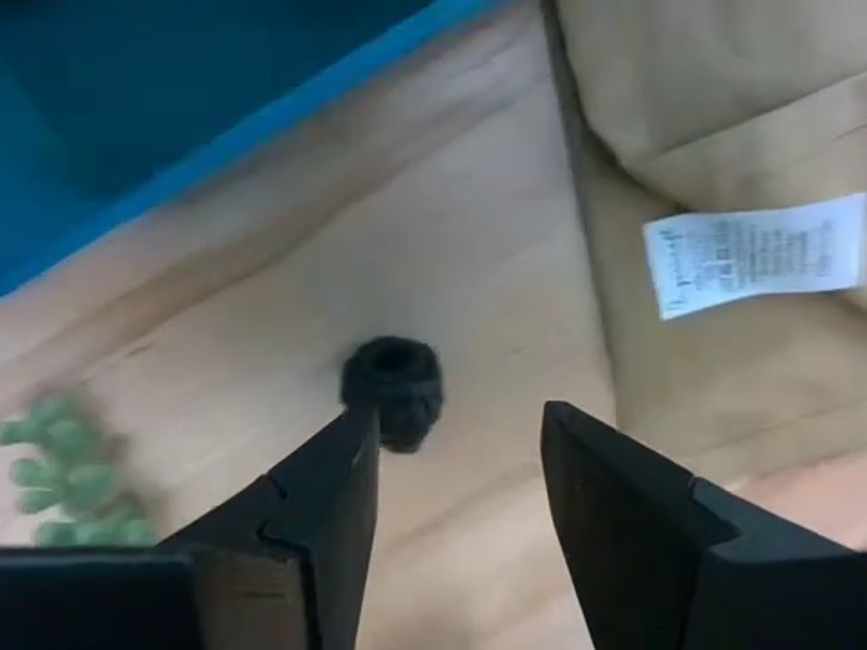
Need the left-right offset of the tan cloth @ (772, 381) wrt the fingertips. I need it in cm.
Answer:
8.5 cm to the right
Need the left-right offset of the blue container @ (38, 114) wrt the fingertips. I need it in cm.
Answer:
8.4 cm to the left
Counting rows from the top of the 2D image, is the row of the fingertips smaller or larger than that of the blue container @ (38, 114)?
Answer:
larger
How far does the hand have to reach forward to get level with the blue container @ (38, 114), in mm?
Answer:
about 24 mm
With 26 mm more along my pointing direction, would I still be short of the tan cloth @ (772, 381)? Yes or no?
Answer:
yes
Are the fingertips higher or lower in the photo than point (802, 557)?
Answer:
higher
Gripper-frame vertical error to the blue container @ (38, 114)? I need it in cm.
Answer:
5.6 cm up
